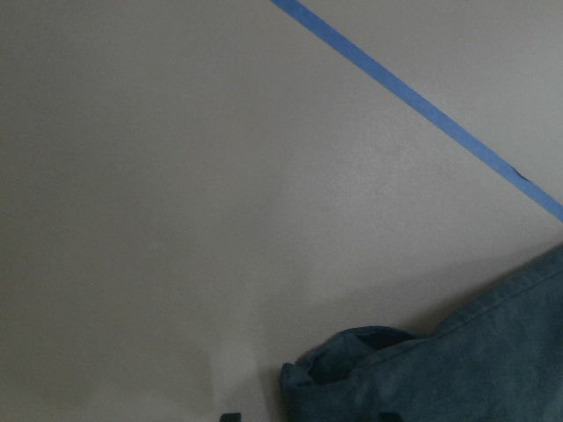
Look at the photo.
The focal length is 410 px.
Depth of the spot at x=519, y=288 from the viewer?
It's about 23 cm away.
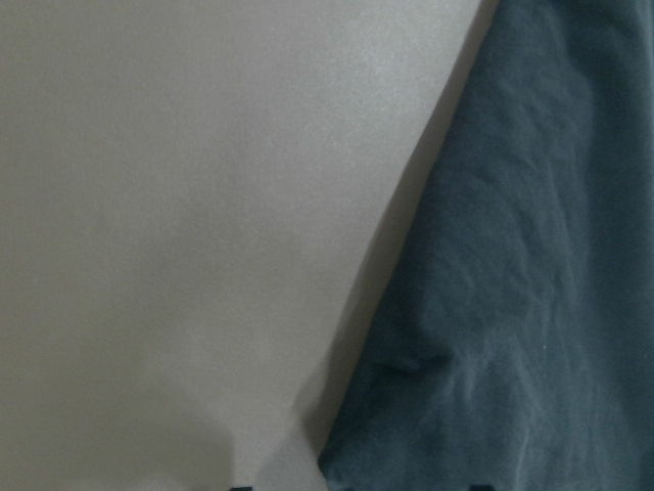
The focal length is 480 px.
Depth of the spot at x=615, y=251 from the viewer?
It's about 22 cm away.
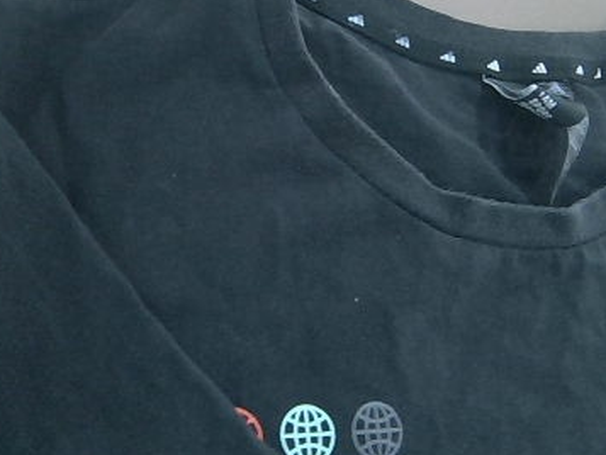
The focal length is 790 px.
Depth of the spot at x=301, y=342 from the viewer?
It's about 25 cm away.
